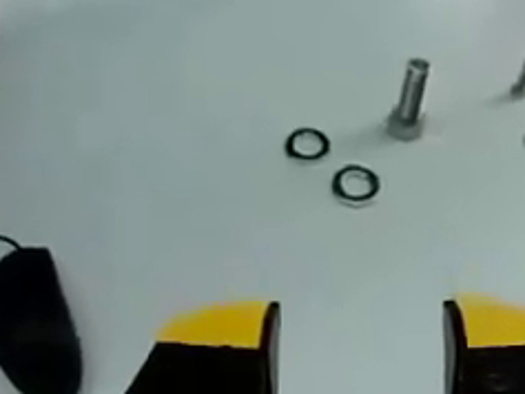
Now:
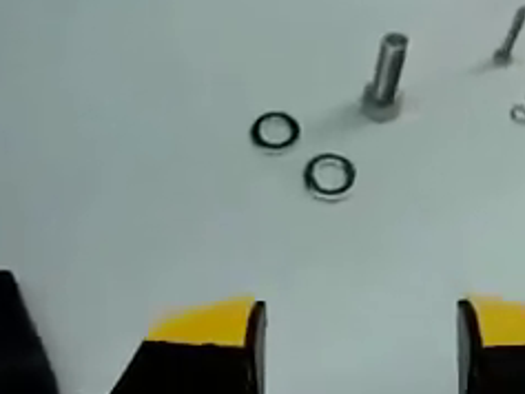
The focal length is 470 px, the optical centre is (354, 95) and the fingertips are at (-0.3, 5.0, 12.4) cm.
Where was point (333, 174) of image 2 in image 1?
[359, 183]
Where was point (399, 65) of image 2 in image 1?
[422, 87]
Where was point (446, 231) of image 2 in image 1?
[460, 240]
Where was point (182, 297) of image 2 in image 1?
[205, 292]
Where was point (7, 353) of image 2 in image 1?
[38, 326]
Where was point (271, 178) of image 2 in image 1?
[300, 185]
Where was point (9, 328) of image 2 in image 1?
[42, 302]
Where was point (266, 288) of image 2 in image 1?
[286, 288]
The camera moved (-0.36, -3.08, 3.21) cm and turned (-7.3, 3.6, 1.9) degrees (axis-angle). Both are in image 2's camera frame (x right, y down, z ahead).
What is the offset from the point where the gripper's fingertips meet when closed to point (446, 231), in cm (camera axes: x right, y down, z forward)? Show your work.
In image 1: (460, 240)
Lens distortion: small
With the camera's turn undone = (460, 240) rotated by (7.3, -3.6, -1.9) degrees = (430, 172)
Disparity in y = 172 − 231 = -59 px
Pixels from centre = 172 − 95 = 77 px
Depth = (focal length × move down − pixels from centre × move ahead) ÷ disparity = (470 × (-3.08) − 77 × 3.21) ÷ (-59) = (-1447.6 − 247.17) ÷ (-59) = -1694.77 ÷ (-59) = 28.7 cm
Right of the camera ≈ 5.9 cm
Down from the camera ≈ 8.7 cm
Offset = (right, down, depth) − fingertips = (5.9, 8.7, 28.7) − (-0.3, 5.0, 12.4) = (6.2, 3.7, 16.3) cm
Between the fingers? no
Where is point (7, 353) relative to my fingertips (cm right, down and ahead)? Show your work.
In image 1: (38, 326)
Lens distortion: too large to triangulate
Estimated depth ≈ 18.9 cm
Right of the camera ≈ -20.6 cm
Down from the camera ≈ 15.3 cm
Offset = (right, down, depth) − fingertips = (-20.6, 15.3, 18.9) − (-0.3, 5.0, 12.4) = (-20.3, 10.3, 6.5) cm
Between the fingers? no
